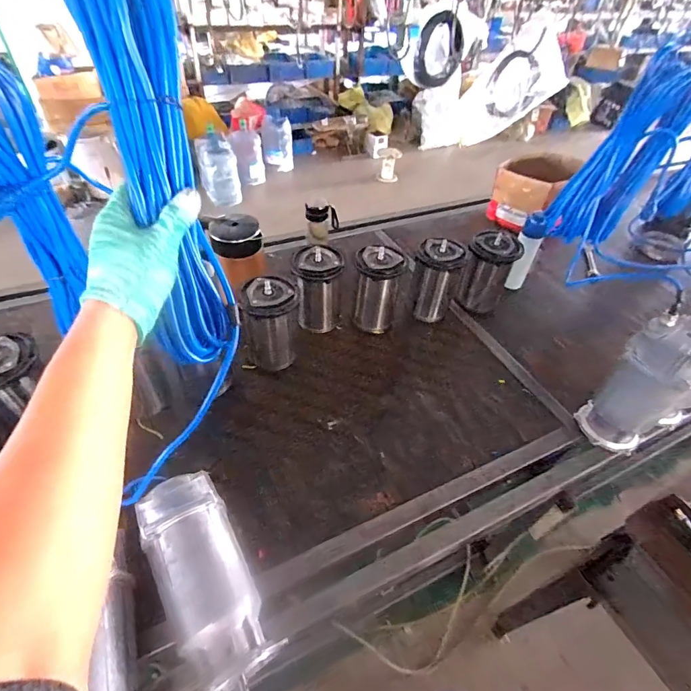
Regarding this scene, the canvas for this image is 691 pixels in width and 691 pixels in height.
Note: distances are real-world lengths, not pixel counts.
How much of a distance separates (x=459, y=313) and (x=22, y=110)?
1.056 m

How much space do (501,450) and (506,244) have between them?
0.545m

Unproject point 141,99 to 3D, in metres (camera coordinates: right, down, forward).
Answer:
(-0.173, -0.208, 0.335)

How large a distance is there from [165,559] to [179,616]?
77 mm

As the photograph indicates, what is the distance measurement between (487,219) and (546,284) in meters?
0.481

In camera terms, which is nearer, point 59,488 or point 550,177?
point 59,488

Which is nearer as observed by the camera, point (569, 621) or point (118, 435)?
point (118, 435)

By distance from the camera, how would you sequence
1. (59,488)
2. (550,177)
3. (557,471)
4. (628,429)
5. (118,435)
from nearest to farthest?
(59,488), (118,435), (628,429), (557,471), (550,177)

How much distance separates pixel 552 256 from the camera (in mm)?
1315

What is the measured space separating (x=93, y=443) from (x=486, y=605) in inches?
60.13

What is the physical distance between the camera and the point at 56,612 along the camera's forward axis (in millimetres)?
248

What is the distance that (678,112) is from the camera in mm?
783

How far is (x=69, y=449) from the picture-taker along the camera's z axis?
11.21 inches

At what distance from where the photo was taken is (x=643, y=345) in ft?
2.484

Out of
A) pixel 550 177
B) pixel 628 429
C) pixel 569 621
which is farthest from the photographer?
pixel 550 177

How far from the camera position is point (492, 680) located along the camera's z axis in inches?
52.83

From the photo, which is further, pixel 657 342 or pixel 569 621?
pixel 569 621

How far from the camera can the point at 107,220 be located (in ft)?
1.134

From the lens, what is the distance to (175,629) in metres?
0.550

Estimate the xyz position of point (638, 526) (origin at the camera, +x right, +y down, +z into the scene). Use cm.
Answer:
(55.3, 34.2, 76.4)

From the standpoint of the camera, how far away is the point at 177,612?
550 millimetres

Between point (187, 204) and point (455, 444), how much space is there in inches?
30.93

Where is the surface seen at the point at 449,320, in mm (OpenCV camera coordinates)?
(308, -73, 1188)
